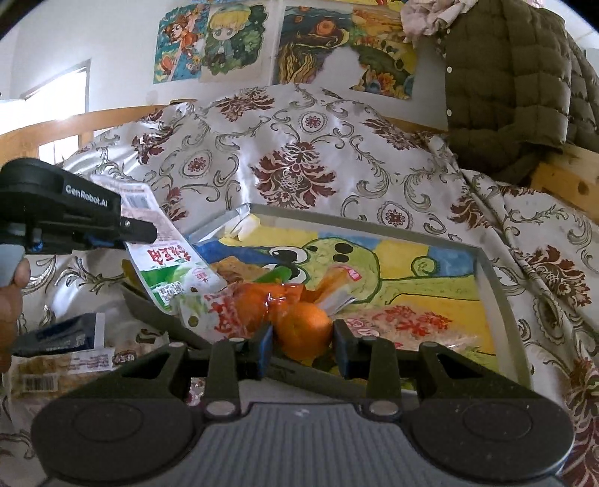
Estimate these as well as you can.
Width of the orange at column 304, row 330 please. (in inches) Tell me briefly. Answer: The orange at column 304, row 330 is roughly 1.1in across.
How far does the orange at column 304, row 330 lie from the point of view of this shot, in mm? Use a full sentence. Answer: In camera coordinates, the orange at column 304, row 330 has a depth of 126mm.
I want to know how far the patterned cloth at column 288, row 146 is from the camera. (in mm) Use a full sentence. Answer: Looking through the camera, the patterned cloth at column 288, row 146 is about 530mm away.
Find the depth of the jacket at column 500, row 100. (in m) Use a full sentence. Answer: The jacket at column 500, row 100 has a depth from the camera of 0.478m.
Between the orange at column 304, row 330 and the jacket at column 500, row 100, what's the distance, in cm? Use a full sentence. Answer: The estimated distance from the jacket at column 500, row 100 to the orange at column 304, row 330 is 74.8cm.
